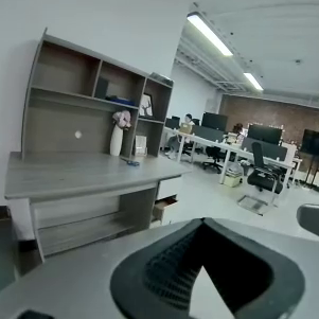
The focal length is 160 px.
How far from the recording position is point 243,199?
2.377m

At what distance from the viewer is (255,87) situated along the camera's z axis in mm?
3736

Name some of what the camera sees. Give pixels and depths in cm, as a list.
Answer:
- desk (83, 177): 70.3 cm

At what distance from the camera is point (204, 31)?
6.085 feet

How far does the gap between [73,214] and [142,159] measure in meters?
0.581

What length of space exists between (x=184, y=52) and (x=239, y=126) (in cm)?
267.1

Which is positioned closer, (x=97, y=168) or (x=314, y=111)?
(x=97, y=168)

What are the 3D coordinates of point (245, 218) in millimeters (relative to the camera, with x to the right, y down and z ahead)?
(1084, 798, 1856)

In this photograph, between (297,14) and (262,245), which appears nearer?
(262,245)

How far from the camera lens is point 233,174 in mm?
2845

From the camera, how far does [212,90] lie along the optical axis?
4.810m

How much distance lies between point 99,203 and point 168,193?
1.649 feet

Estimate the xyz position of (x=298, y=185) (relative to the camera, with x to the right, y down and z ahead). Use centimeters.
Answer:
(374.9, 85.5, 337.9)

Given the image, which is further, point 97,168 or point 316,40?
point 316,40

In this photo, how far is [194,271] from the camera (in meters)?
0.099

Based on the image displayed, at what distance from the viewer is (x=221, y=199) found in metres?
2.306

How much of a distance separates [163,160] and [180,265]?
1.148m

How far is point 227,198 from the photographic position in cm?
235.3
